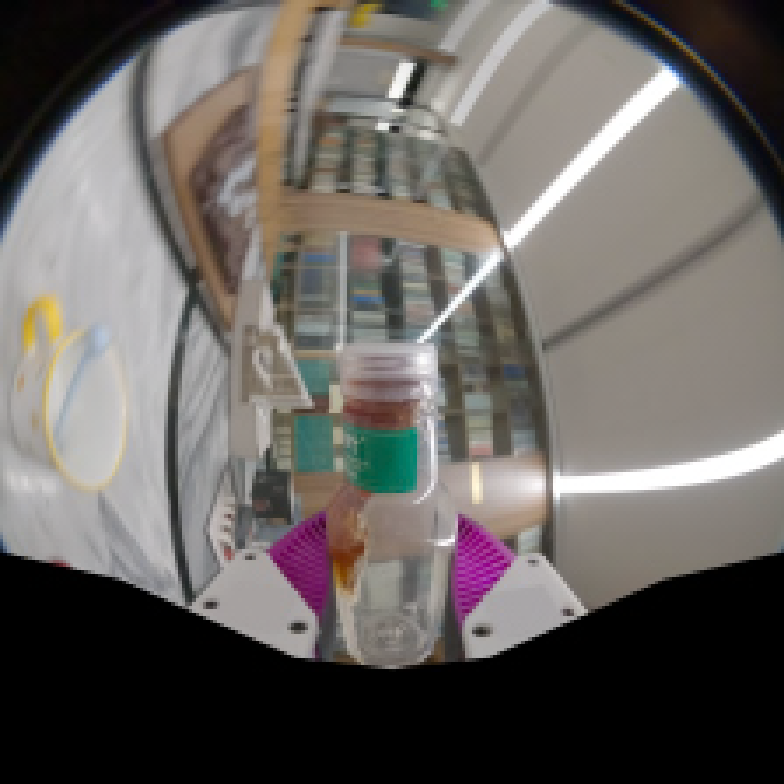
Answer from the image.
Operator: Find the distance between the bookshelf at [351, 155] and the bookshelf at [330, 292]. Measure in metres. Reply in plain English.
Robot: The real-world distance between the bookshelf at [351, 155] and the bookshelf at [330, 292] is approximately 2.427m.
